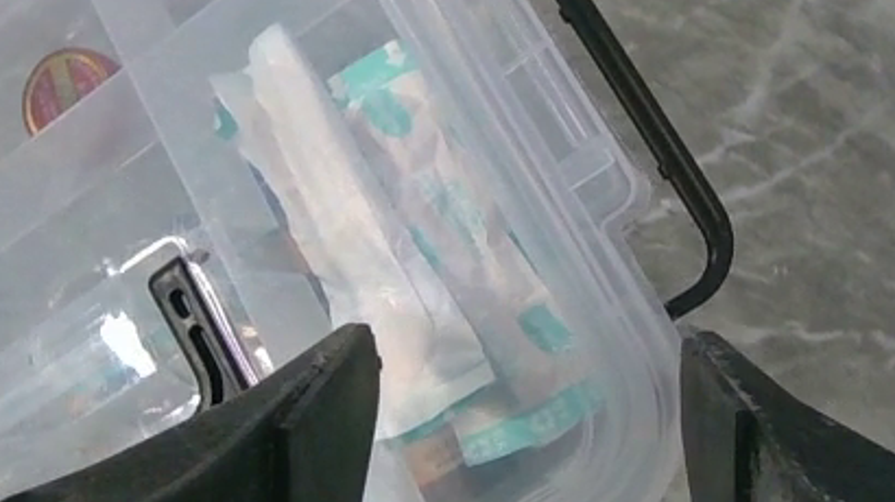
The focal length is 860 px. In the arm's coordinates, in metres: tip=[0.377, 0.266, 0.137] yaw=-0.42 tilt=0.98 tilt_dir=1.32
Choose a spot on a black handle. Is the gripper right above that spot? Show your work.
Black handle: at (679, 169)
Spot straight below the gripper: (652, 322)
Gap right in the picture ≈ 0.009 m
Gap up in the picture ≈ 0.049 m
Picture right, in the arm's axes = (cos(yaw), sin(yaw)) = (cos(-0.42), sin(-0.42)) = (0.913, -0.408)
Picture up, in the arm's axes = (-sin(yaw), cos(yaw)) = (0.408, 0.913)
Move = gap right * picture right + gap up * picture up = 0.009 * (0.913, -0.408) + 0.049 * (0.408, 0.913) = (0.028, 0.041) m
Target = tip + move = (0.377, 0.266) + (0.028, 0.041) = (0.405, 0.307) m
Length of the move = sqrt(0.028^2 + 0.041^2) = 0.050 m
Lined up (within 0.02 m)? 0.050 >= 0.02, so no
